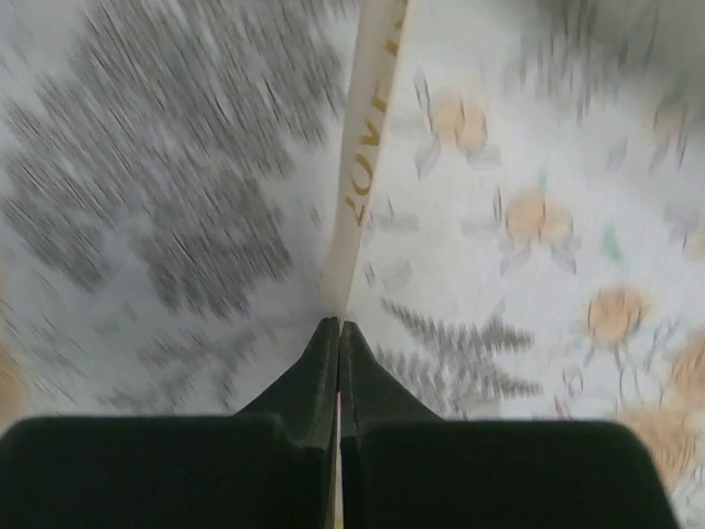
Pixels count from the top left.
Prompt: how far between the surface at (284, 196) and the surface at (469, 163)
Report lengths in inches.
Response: 2.1 inches.

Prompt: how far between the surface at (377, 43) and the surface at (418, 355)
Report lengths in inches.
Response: 3.7 inches.

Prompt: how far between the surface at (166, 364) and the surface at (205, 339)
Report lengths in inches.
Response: 0.7 inches.

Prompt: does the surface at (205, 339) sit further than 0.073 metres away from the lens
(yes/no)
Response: Yes.

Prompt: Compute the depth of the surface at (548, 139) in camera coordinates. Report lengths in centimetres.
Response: 12.9 centimetres.

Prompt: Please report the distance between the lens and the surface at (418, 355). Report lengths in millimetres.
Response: 155 millimetres.

